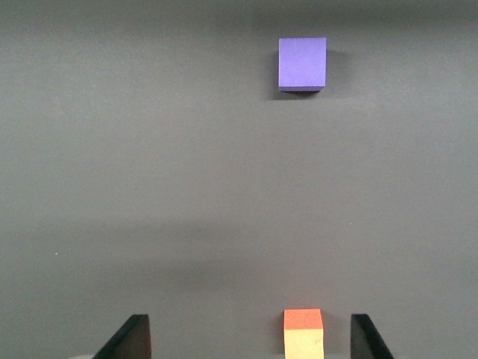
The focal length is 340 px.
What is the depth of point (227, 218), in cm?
55.9
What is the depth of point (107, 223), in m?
0.57
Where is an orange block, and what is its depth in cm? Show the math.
Position in the image: (302, 323)
Opposite edges: (284, 336), (322, 336)
Size in the image = 322 - 284 = 38 px
Real size ~ 6.0 cm
Depth = focal length * real size / size in the image = 340 * 6.0 / 38 = 53.7 cm
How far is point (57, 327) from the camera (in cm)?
61.8
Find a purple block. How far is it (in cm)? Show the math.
Position in the image: (302, 73)
Opposite edges: (302, 38), (302, 90)
Size in the image = 90 - 38 = 52 px
Real size ~ 6.6 cm
Depth = focal length * real size / size in the image = 340 * 6.6 / 52 = 43.2 cm
